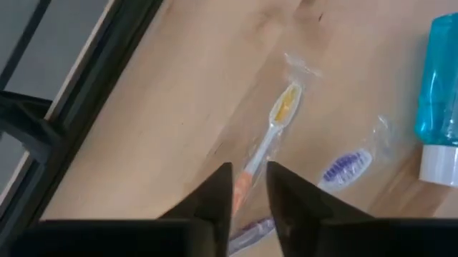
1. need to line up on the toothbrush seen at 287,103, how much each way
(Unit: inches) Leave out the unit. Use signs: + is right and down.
1.0, -0.8
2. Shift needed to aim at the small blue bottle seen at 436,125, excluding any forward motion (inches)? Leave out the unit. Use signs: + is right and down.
3.9, -0.7
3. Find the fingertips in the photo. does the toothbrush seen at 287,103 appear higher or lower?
higher
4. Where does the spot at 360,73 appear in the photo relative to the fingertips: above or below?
above
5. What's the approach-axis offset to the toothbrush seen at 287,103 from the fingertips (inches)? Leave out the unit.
2.0
